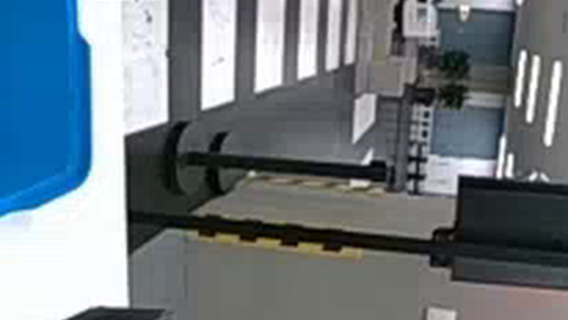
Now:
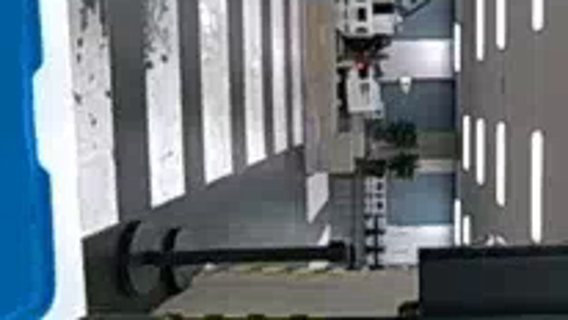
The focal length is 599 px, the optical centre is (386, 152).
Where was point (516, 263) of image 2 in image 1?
[558, 201]
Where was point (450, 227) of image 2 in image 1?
[494, 161]
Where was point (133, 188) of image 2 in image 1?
[184, 90]
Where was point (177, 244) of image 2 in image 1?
[224, 147]
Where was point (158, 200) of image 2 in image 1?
[207, 104]
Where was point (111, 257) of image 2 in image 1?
[157, 155]
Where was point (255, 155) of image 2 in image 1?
[305, 70]
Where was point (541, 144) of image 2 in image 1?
out of view
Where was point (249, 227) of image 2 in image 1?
[294, 140]
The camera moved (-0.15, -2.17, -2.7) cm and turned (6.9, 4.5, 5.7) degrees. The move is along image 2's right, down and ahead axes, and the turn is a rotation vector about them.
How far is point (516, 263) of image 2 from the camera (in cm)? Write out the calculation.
Same point in image 1: (558, 201)
Lens distortion: small
Without the rotation = (558, 201) rotated by (-6.9, -4.5, -5.7) degrees = (518, 258)
Shift in y = 258 − 263 = -5 px, too small to triangulate
Estimated depth ≈ 183.5 cm
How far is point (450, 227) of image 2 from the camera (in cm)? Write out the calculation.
Same point in image 1: (494, 161)
Lens distortion: small
Without the rotation = (494, 161) rotated by (-6.9, -4.5, -5.7) degrees = (451, 225)
Shift in y = 225 − 227 = -2 px, too small to triangulate
Estimated depth ≈ 1152.8 cm
